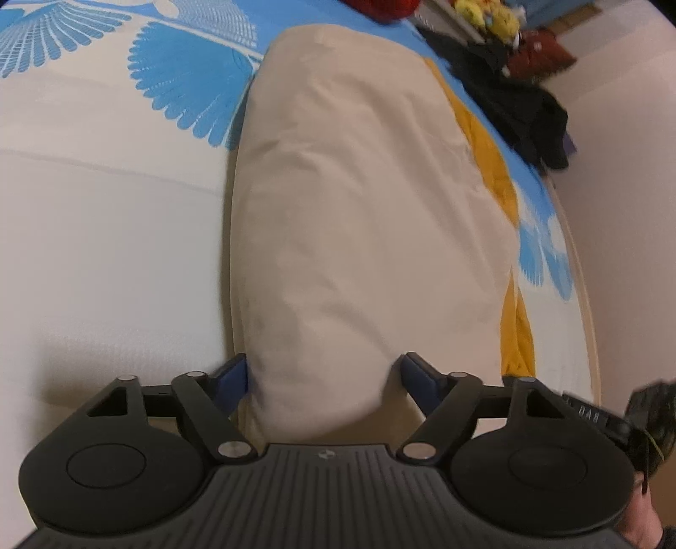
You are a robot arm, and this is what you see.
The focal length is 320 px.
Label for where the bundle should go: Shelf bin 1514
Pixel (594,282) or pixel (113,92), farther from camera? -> Pixel (594,282)
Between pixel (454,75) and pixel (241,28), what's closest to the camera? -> Pixel (241,28)
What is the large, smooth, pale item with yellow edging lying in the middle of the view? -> A folded or bundled piece of cloth
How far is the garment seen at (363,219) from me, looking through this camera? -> 6.0 inches
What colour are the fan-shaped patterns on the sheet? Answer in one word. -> Blue
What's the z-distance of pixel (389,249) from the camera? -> 6.3 inches
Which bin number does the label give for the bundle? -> The label gives bin number 1514.
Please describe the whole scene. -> A two-fingered gripper is held over a pale bundle of cloth with yellow edging, resting on a patterned sheet. Other items, including a dark piece of fabric, lie near the top right beside a plain wall. Part of a person's hand shows at the lower right.
